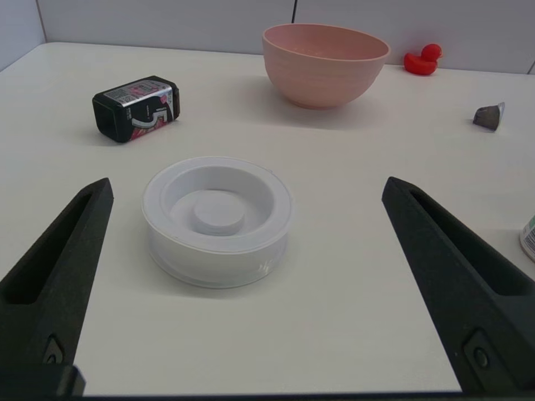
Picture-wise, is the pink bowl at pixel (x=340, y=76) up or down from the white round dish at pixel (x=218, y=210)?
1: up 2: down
1
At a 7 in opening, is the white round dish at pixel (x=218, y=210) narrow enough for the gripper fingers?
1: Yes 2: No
1
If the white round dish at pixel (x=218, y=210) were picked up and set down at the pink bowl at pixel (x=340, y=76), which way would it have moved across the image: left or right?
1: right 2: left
1
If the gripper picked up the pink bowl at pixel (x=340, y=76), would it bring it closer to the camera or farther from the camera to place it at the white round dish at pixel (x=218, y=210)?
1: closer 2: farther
1
